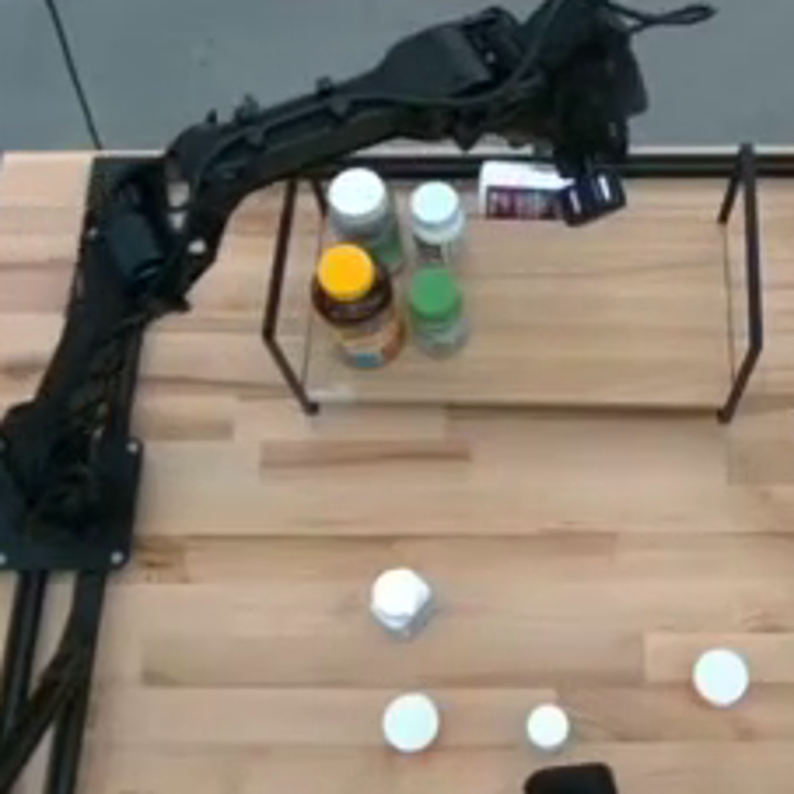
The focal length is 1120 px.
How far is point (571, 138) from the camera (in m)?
0.933
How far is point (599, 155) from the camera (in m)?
0.947
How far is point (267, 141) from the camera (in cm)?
75.1
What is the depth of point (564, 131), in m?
0.916
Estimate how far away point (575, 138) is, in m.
0.937
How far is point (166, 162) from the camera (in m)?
0.755
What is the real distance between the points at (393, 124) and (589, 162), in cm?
22.4
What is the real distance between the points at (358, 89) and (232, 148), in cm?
9.9
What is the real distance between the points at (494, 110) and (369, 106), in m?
0.093
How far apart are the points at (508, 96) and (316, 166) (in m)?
0.146
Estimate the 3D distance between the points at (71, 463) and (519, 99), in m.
0.470
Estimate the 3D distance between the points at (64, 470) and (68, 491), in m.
0.025
